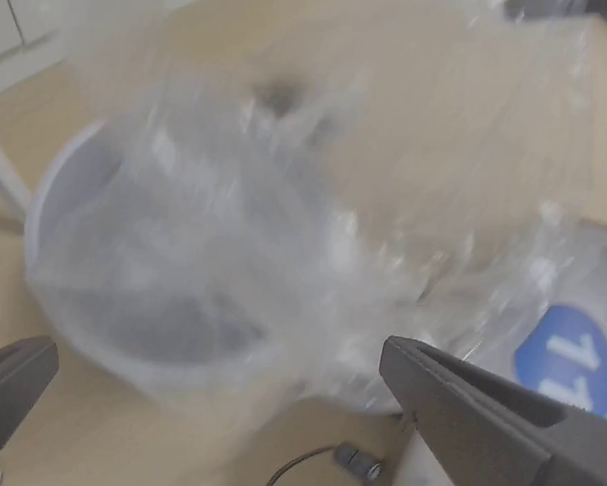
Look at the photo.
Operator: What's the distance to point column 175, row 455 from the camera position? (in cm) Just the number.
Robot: 36.8
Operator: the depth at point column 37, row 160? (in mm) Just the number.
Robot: 461
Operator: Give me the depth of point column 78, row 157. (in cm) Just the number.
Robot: 24.0
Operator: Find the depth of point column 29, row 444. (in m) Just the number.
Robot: 0.320
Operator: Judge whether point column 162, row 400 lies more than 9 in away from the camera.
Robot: Yes
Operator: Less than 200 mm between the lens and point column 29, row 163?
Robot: No
